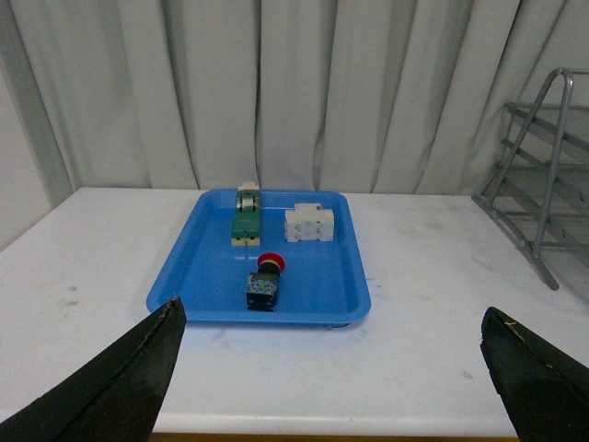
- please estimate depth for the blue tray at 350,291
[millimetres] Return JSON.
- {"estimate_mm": 482}
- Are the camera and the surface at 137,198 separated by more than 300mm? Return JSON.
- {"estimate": true}
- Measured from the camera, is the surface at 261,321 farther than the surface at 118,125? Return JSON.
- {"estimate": false}
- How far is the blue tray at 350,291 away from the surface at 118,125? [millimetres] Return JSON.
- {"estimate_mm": 516}
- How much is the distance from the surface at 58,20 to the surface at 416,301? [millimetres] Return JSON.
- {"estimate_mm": 689}
